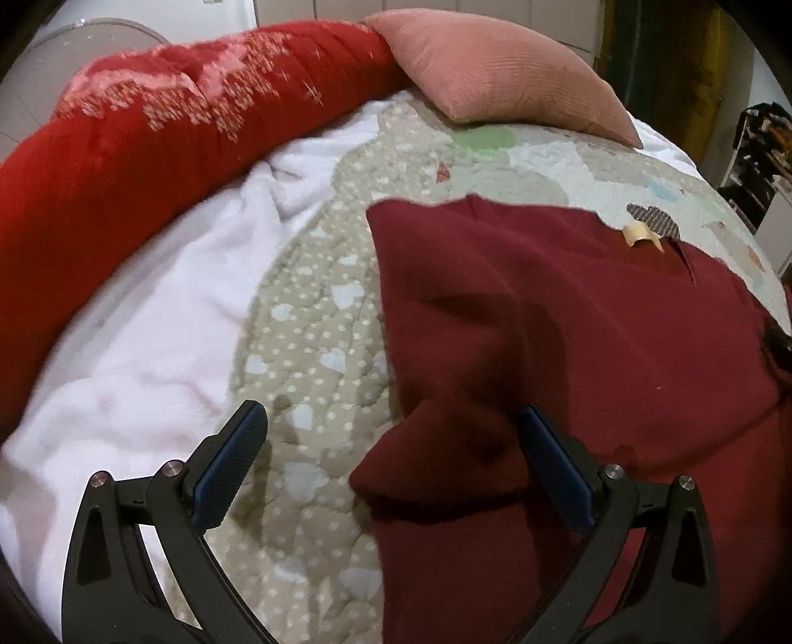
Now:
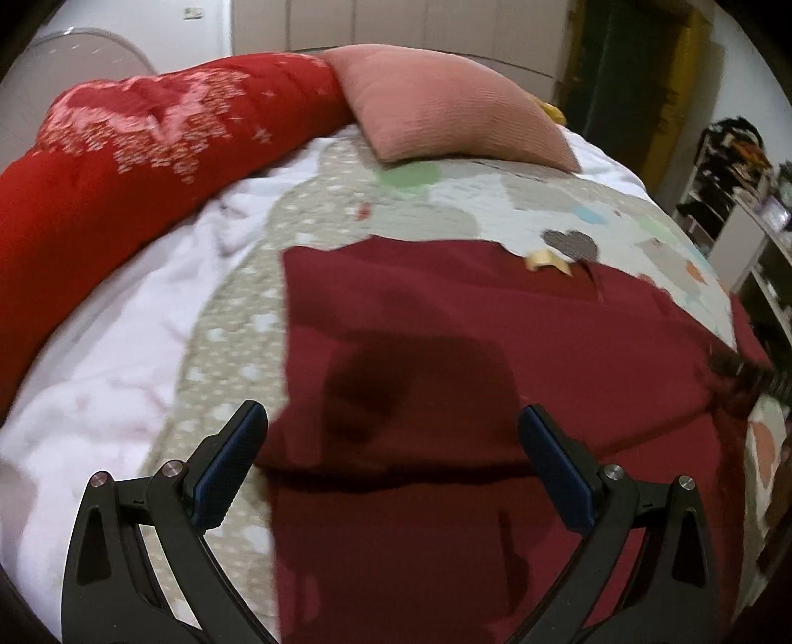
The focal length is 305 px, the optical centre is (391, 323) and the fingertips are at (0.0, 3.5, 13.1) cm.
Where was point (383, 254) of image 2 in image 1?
[487, 215]
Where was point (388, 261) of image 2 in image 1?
[493, 223]
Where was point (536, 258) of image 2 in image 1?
[633, 231]
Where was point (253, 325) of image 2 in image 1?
[332, 299]
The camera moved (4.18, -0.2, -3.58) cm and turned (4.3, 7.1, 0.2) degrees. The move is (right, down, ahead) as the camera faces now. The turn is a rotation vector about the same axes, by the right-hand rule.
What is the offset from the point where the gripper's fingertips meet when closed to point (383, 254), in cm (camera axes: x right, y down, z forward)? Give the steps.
Match in image 1: (487, 215)
Lens distortion: too large to triangulate
Depth ≈ 22.0 cm
Right of the camera = (x − centre x) × depth / focal length = (383 − 391) × 22.0 / 305 = -0.6 cm
Down from the camera = (y − centre y) × depth / focal length = (254 − 323) × 22.0 / 305 = -5.0 cm
Offset = (right, down, depth) − fingertips = (-0.6, -5.0, 22.0) − (0.0, 3.5, 13.1) = (-0.6, -8.5, 8.9) cm
Between the fingers? no
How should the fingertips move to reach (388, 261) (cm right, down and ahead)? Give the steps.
Match in image 1: (493, 223)
Lens distortion: too large to triangulate
Depth ≈ 21.8 cm
Right of the camera = (x − centre x) × depth / focal length = (388 − 391) × 21.8 / 305 = -0.2 cm
Down from the camera = (y − centre y) × depth / focal length = (261 − 323) × 21.8 / 305 = -4.4 cm
Offset = (right, down, depth) − fingertips = (-0.2, -4.4, 21.8) − (0.0, 3.5, 13.1) = (-0.2, -7.9, 8.7) cm
Between the fingers? no
